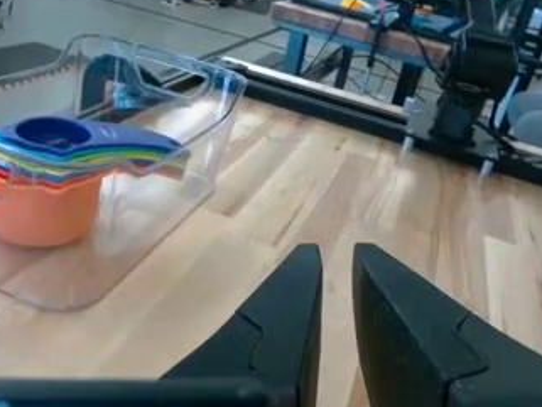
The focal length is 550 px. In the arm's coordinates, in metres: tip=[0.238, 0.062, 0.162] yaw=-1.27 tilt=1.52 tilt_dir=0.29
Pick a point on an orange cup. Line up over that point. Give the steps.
Orange cup: at (39, 211)
Spot straight below the gripper: below the picture
Error right in the picture ≈ -0.154 m
Error up in the picture ≈ 0.228 m
Picture right, in the arm's axes = (cos(yaw), sin(yaw)) = (cos(-1.27), sin(-1.27)) = (0.296, -0.955)
Picture up, in the arm's axes = (-sin(yaw), cos(yaw)) = (0.955, 0.296)
Move = error right × picture right + error up × picture up = -0.154 × (0.296, -0.955) + 0.228 × (0.955, 0.296) = (0.172, 0.215) m
Goal = tip + move = (0.238, 0.062) + (0.172, 0.215) = (0.410, 0.277) m
Length of the move = √(0.172² + 0.215²) = 0.275 m
Lined up to begin with (within 0.02 m)? 0.275 ≥ 0.02, so no
